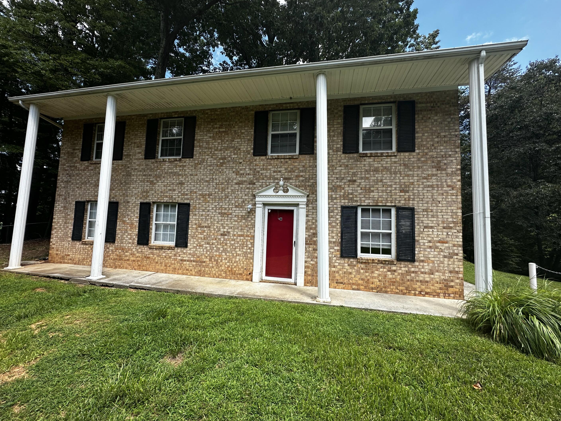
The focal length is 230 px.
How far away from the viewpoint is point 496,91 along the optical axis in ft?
49.0

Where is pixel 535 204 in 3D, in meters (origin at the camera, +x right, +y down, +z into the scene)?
(14.01, -0.35, 12.96)

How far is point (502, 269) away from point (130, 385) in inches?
801

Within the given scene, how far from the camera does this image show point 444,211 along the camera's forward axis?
19.1 ft

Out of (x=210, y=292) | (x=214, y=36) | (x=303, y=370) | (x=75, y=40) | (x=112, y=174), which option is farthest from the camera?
(x=214, y=36)

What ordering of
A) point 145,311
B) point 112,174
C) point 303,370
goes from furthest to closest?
1. point 112,174
2. point 145,311
3. point 303,370

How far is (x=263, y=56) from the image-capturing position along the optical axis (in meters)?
11.3

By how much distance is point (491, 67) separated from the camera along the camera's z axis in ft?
17.1

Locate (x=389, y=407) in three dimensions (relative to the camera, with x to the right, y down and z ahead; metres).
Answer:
(0.96, 1.76, 2.12)

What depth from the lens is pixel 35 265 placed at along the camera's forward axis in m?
7.40

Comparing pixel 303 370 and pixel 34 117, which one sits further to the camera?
pixel 34 117

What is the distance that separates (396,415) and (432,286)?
4577 mm

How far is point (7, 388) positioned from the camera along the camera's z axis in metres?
2.20

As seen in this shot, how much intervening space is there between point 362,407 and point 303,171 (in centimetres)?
532

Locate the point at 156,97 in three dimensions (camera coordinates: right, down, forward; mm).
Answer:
(-3778, -3419, 6812)

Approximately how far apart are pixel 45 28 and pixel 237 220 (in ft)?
35.1

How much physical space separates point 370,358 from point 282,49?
1217 cm

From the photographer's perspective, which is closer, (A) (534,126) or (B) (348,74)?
(B) (348,74)

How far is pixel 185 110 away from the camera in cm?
739

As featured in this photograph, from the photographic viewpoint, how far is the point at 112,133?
6522 millimetres

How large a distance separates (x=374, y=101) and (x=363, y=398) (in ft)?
21.4

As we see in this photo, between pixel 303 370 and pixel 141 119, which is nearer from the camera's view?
pixel 303 370

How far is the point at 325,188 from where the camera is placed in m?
5.23
